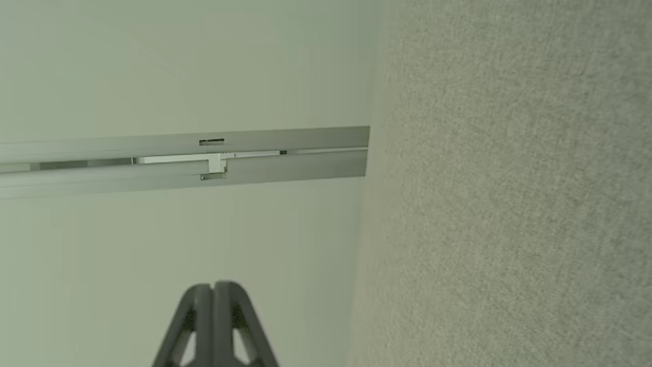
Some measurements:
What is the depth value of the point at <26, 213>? I'd estimate 0.618 metres.
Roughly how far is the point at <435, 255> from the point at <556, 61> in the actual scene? That's roughly 0.099 metres.
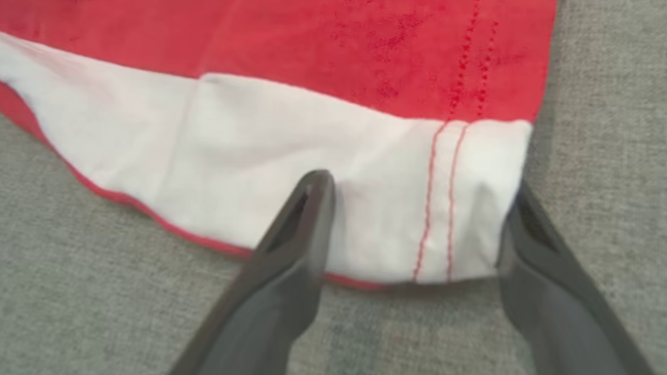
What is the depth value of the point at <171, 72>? I'd estimate 0.156 metres.
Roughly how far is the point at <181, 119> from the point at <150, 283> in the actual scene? That's roughly 0.043 metres.
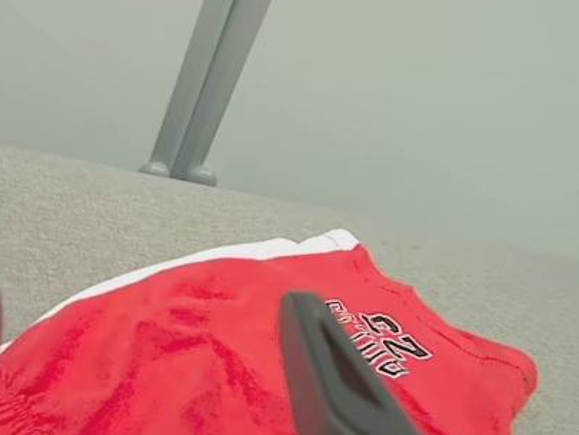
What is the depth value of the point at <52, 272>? I'd estimate 0.301 metres.
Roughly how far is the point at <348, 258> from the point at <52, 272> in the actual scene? That's roughly 0.176 metres.
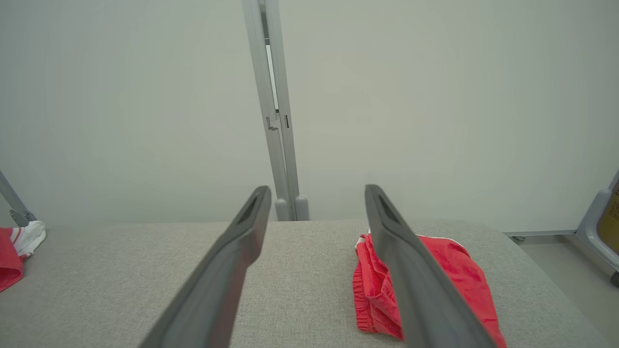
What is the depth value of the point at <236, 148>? I'd estimate 0.614 metres.
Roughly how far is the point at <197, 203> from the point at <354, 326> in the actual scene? That's roughly 0.582 metres.
